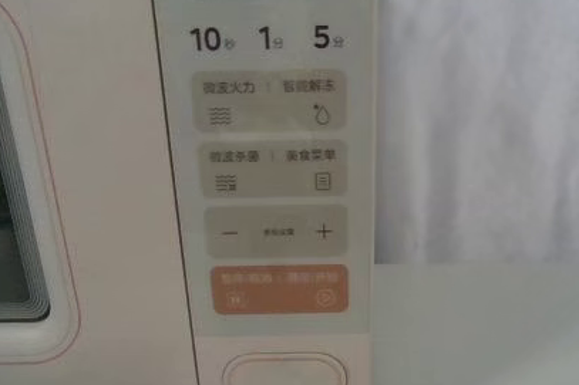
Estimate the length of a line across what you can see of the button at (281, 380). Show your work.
Physical span ≈ 5.7 cm
Edge pixels: (224, 380), (346, 380)
Apparent span = 346 - 224 = 122 px
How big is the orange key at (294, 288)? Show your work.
Physical span ≈ 5.9 cm
Edge pixels: (212, 290), (347, 287)
Apparent span = √((347 - 212)² + (290 - 287)²) = 135 px
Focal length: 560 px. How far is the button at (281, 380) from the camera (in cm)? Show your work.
Distance = focal length · physical span / apparent span = 560 · 5.7 / 122 = 26.2 cm
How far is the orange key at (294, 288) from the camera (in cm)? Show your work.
Distance = focal length · physical span / apparent span = 560 · 5.9 / 135 = 24.5 cm
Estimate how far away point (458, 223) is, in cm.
56.5
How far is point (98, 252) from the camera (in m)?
0.238
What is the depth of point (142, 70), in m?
0.210
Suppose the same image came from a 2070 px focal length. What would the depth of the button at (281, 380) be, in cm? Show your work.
Distance = focal length · physical span / apparent span = 2070 · 5.7 / 122 = 96.7 cm
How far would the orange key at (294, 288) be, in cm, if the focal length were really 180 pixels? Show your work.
Distance = focal length · physical span / apparent span = 180 · 5.9 / 135 = 7.9 cm
